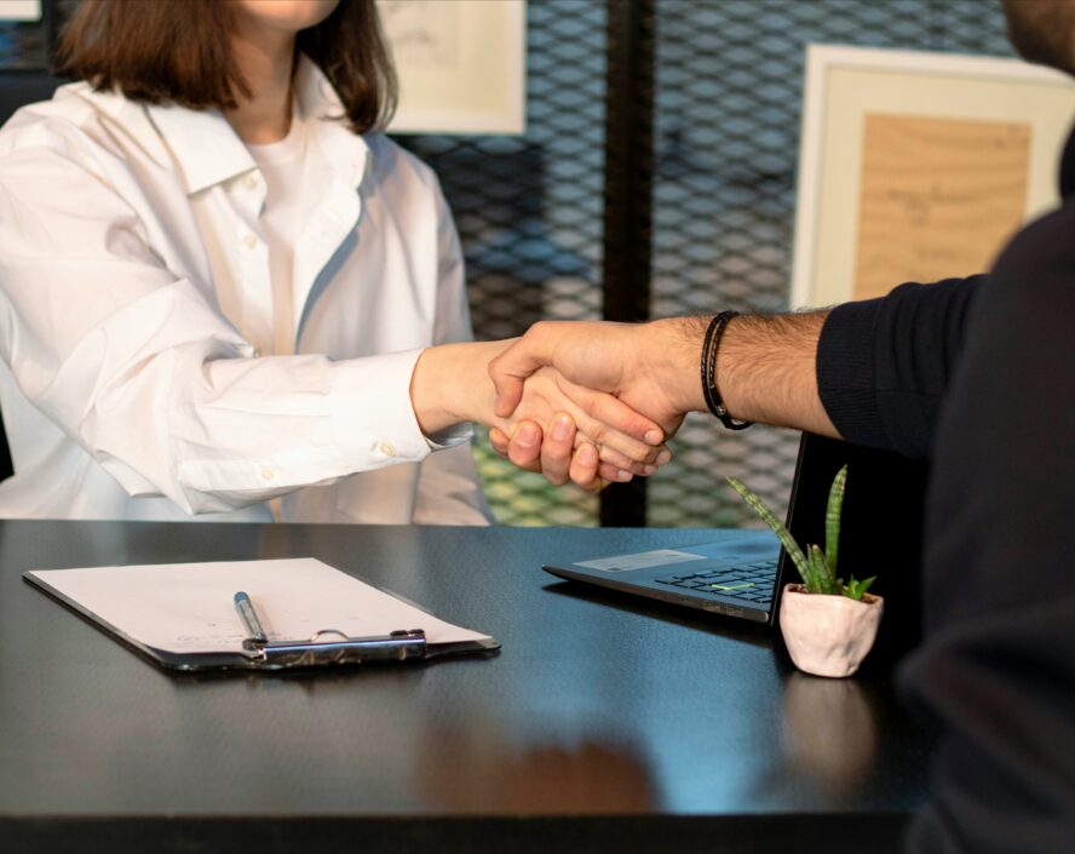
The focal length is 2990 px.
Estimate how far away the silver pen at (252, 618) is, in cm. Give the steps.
Opposite edges: (239, 591), (260, 644)
Physical size across the view ≈ 3.9 cm
Size in the image = √((260 - 239)² + (644 - 591)²) = 57 px
Distance = focal length × physical size / size in the image = 2990 × 3.9 / 57 = 204.6 cm
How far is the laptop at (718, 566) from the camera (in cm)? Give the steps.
Opposite edges: (544, 566), (917, 631)
Physical size across the view ≈ 26.7 cm
Size in the image = √((917 - 544)² + (631 - 566)²) = 379 px
Distance = focal length × physical size / size in the image = 2990 × 26.7 / 379 = 210.6 cm
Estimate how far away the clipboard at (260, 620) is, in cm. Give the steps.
Opposite edges: (25, 575), (496, 650)
Physical size across the view ≈ 32.7 cm
Size in the image = √((496 - 25)² + (650 - 575)²) = 477 px
Distance = focal length × physical size / size in the image = 2990 × 32.7 / 477 = 205.0 cm
